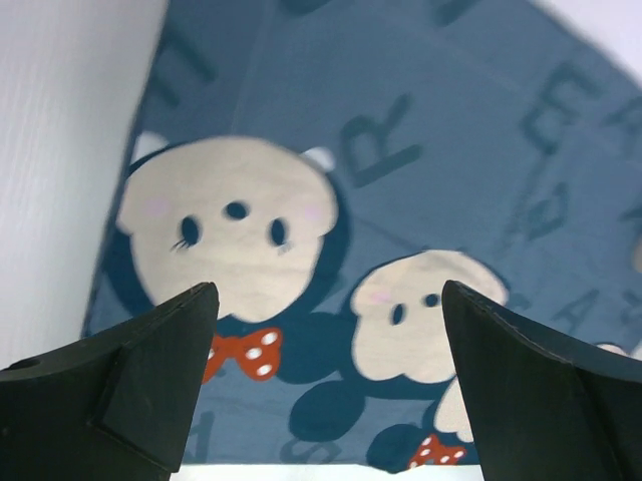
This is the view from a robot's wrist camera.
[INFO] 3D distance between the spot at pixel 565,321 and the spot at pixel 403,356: 18.8 cm
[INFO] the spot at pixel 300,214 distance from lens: 26.2 cm
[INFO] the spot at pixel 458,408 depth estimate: 40.4 cm
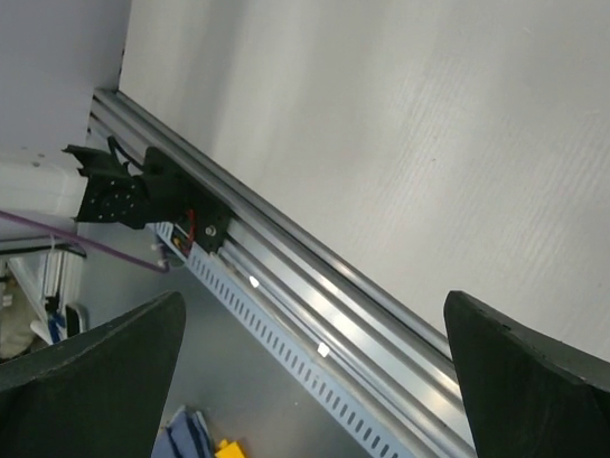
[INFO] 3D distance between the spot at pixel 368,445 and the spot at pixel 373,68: 35.6 cm
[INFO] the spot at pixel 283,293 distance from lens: 49.0 cm
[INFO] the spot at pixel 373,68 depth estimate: 38.5 cm
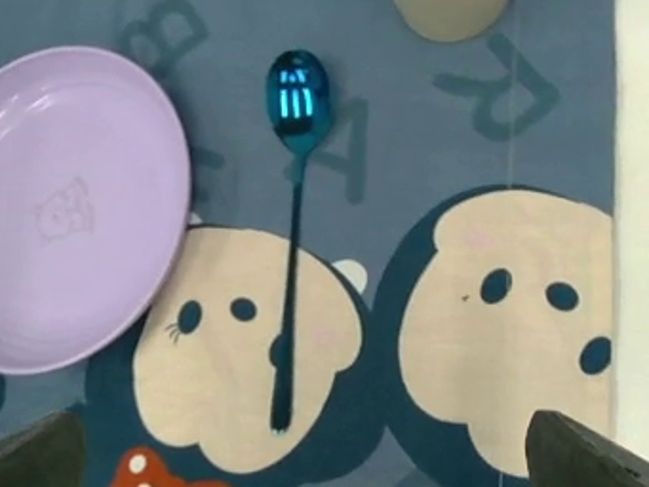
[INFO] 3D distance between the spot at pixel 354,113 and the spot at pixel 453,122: 5.6 cm
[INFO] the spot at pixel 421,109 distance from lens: 41.2 cm
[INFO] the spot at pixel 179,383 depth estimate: 40.6 cm
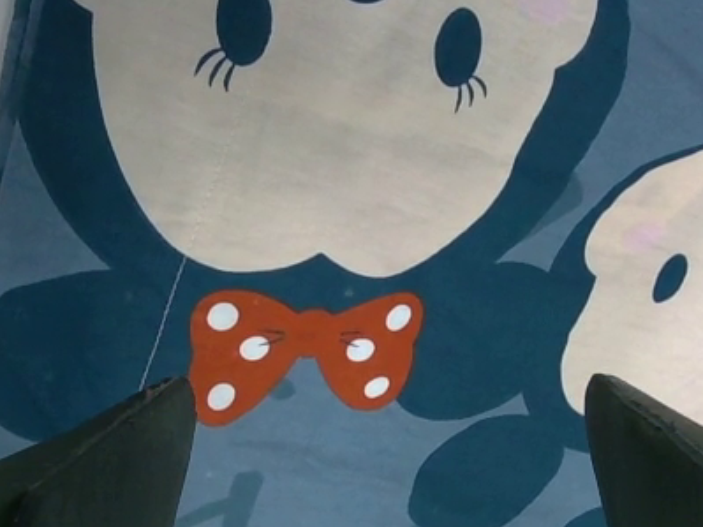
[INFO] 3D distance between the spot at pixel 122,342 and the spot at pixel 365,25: 11.1 cm
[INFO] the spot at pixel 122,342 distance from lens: 20.0 cm
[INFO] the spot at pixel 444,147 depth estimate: 19.7 cm
